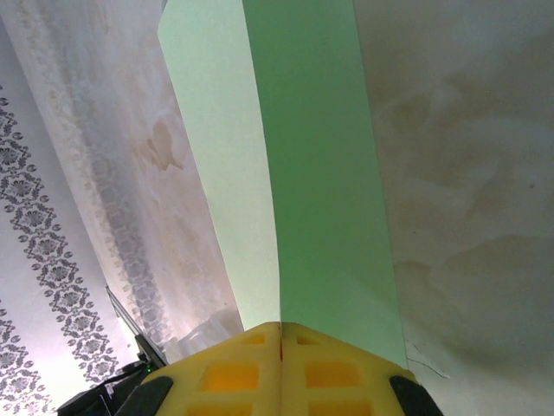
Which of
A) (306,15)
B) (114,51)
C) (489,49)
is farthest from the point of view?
(114,51)

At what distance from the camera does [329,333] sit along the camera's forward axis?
0.104 meters

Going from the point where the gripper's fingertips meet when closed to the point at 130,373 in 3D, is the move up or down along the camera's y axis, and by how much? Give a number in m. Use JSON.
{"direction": "down", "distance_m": 0.195}

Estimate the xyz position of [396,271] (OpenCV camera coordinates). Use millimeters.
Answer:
(32, 16, 92)

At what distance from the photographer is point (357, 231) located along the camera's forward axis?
9.3 cm

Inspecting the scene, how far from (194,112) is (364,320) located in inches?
4.23

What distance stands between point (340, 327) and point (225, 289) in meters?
0.104

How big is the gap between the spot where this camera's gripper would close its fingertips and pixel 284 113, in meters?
0.063

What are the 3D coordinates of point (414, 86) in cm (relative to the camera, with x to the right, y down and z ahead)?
(2.9, -2.6, 7.1)

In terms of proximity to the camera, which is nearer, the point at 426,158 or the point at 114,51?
the point at 426,158

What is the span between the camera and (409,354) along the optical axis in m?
0.099

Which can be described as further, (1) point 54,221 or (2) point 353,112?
(1) point 54,221

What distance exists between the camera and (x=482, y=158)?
65 mm

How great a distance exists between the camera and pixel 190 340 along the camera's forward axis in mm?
304

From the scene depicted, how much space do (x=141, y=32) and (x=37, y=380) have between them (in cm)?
76.8

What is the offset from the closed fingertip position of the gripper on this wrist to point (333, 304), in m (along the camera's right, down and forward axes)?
(0.016, -0.008, 0.008)

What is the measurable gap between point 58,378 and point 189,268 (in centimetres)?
66.6

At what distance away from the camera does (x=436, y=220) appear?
77 mm

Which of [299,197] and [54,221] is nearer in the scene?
[299,197]

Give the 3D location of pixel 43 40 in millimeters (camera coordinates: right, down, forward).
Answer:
(-239, -176, 345)

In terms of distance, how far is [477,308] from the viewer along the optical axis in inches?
3.04

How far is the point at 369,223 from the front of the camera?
0.090 meters

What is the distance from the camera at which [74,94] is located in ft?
1.068

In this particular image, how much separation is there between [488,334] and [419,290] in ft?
0.058

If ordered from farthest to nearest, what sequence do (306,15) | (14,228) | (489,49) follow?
(14,228)
(306,15)
(489,49)

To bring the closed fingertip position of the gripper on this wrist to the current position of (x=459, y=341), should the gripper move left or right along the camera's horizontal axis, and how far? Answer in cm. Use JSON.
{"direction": "right", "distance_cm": 4.5}

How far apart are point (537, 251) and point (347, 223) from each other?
42mm
